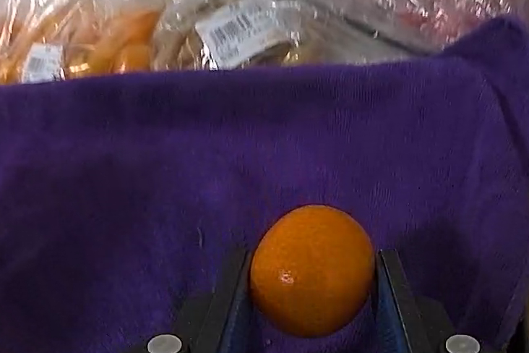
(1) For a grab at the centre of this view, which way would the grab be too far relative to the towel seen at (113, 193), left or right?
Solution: right
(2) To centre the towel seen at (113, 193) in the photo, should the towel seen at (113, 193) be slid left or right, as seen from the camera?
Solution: right
